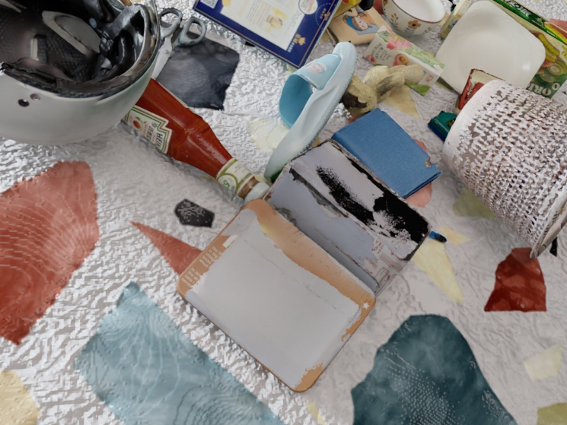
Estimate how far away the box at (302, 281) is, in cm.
77.6
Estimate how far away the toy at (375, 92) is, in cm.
104.6
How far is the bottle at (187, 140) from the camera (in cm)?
82.3
